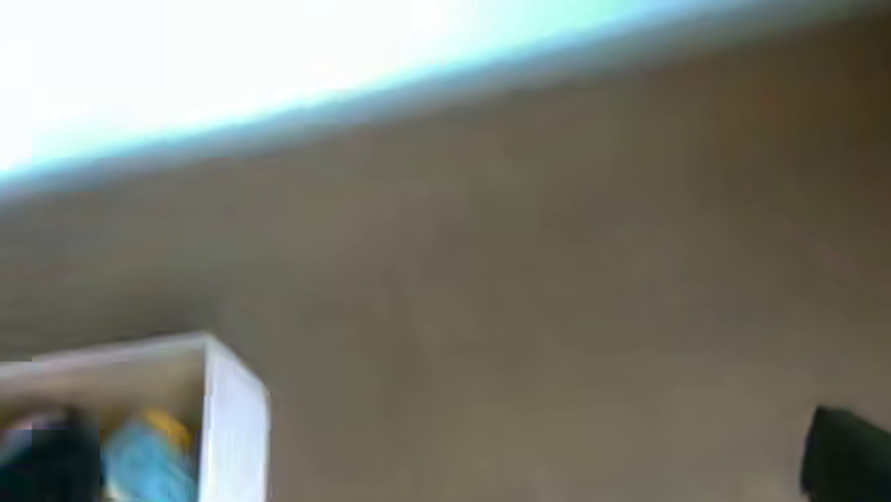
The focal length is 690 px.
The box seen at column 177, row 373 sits 16 in from the camera.
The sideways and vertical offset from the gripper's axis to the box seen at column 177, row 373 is 6 in left and 8 in down.
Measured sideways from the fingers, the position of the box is 6 in left.
